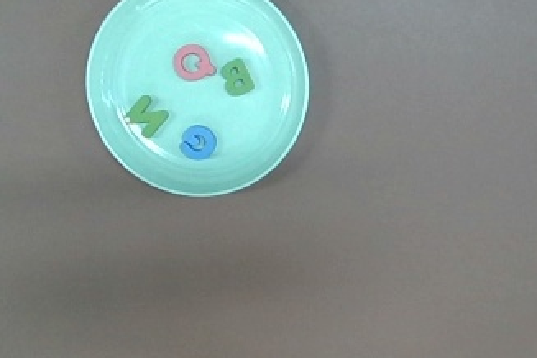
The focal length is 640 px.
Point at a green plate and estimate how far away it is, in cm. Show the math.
Pixel: (196, 74)
Opposite edges: (87, 84), (307, 84)
Span in the image = 307 - 87 = 220 px
True span ≈ 19.6 cm
Depth = focal length × true span / span in the image = 640 × 19.6 / 220 = 57.0 cm
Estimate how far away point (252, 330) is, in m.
0.634
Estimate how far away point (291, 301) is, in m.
0.629
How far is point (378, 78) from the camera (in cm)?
59.0
